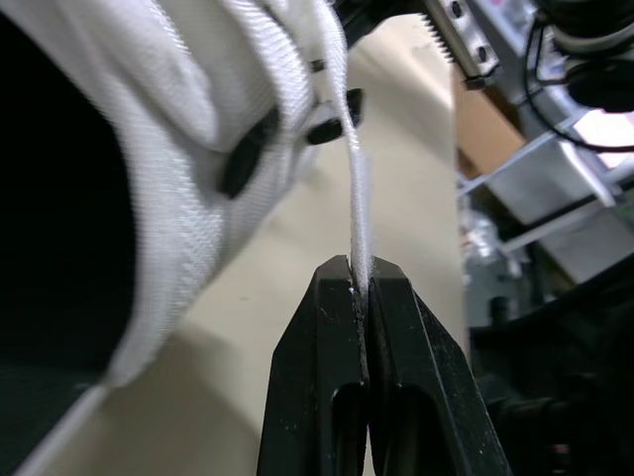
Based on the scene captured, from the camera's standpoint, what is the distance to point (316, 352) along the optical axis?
63mm

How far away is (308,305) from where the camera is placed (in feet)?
0.24

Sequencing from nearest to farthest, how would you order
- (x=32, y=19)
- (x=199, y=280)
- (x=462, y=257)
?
(x=32, y=19) < (x=199, y=280) < (x=462, y=257)

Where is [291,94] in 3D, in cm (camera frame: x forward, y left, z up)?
(7.6, 0.5, 2.8)

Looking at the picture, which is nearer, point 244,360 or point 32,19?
point 32,19

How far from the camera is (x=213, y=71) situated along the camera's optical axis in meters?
0.07

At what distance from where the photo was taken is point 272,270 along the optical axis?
13.8 cm

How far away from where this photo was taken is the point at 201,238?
7.4 cm

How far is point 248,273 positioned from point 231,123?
67 mm

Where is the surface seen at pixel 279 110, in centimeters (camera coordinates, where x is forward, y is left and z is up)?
(7.5, 0.7, 2.4)

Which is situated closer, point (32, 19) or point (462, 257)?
point (32, 19)

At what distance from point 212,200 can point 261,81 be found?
2.4 cm

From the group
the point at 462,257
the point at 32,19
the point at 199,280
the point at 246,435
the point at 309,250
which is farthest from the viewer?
the point at 462,257

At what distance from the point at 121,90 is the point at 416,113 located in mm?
271

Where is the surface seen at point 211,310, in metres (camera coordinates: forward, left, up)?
(0.115, 0.032, -0.022)

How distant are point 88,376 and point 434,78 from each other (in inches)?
14.71

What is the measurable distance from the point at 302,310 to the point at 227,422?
0.168ft

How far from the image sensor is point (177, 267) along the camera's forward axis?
0.07 meters

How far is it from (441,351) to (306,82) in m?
0.06

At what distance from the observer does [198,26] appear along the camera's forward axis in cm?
6.6

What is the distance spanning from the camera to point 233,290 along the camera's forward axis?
0.405 ft

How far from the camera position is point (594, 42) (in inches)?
9.52

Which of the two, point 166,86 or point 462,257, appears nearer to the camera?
point 166,86
